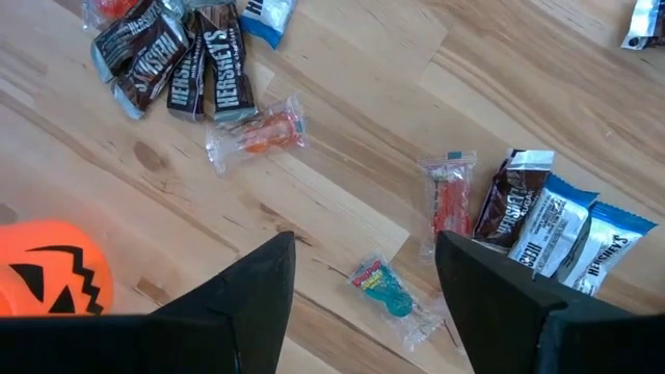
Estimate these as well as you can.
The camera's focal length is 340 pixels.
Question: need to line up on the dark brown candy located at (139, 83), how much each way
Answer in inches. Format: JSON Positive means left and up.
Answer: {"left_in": 6.1, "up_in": 1.6}

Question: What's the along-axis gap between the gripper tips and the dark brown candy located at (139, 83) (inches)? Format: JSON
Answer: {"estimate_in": 6.2}

